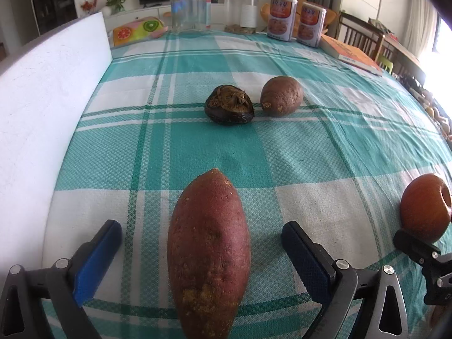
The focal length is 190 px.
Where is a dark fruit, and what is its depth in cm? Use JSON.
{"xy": [229, 108], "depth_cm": 15.2}
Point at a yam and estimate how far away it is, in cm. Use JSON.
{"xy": [209, 271], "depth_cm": 6.8}
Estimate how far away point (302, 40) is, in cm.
36.2
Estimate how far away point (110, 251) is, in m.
0.092
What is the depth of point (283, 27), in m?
0.331
